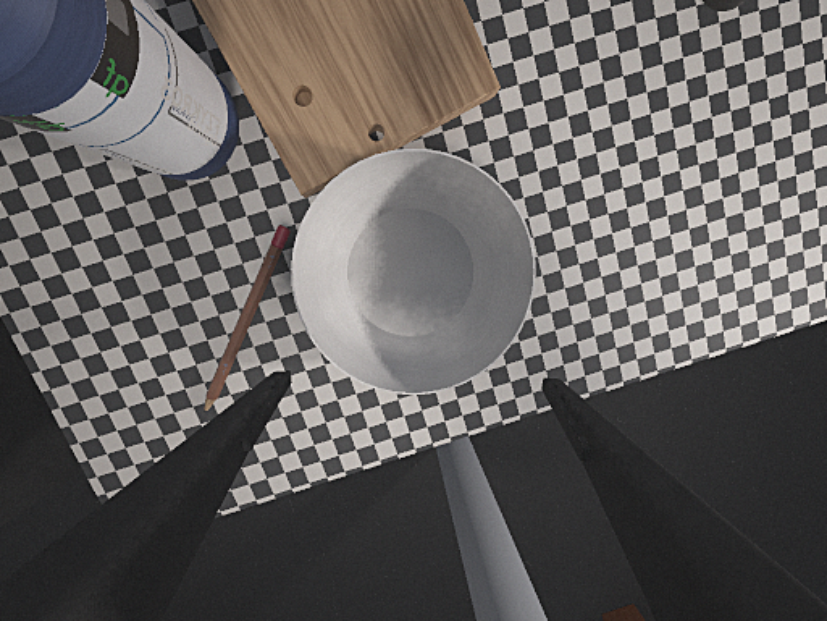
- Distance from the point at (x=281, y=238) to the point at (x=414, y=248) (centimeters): 8.3
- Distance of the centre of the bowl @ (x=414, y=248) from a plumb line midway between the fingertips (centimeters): 4.0
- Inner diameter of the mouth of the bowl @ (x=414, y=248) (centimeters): 12.6
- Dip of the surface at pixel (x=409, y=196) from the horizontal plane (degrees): 50
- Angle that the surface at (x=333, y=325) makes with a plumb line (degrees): 28
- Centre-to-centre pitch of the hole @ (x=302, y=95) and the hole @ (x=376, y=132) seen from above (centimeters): 4.6
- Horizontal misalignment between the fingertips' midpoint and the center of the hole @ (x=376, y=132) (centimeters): 12.5
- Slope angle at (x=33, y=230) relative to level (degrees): 0
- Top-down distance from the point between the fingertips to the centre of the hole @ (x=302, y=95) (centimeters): 15.5
